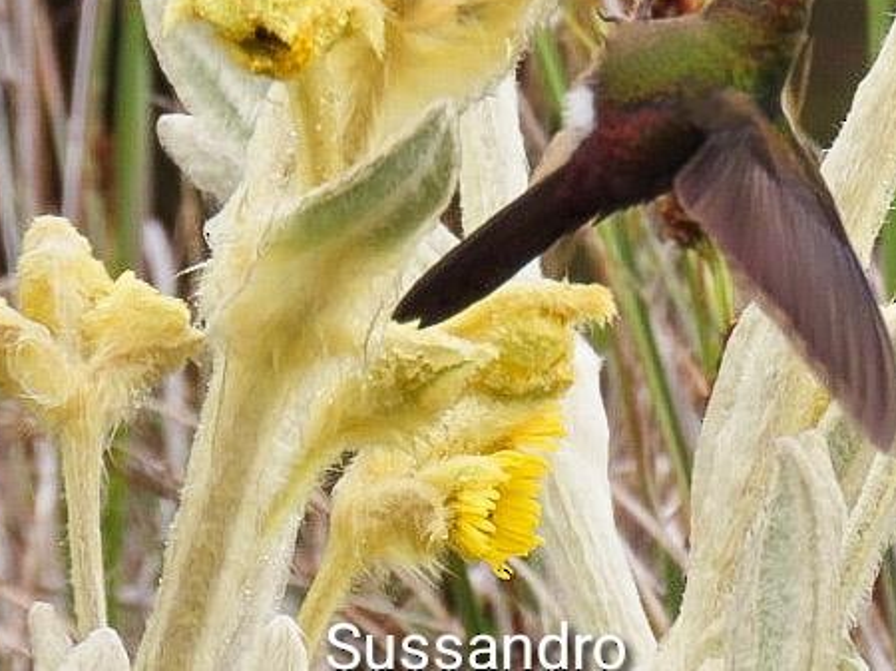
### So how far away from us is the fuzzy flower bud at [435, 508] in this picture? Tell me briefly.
Roughly 30.0 in.

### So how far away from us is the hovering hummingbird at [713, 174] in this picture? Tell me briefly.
Roughly 31.9 in.

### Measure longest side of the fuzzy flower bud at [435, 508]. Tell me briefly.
It's about 2.6 in long.

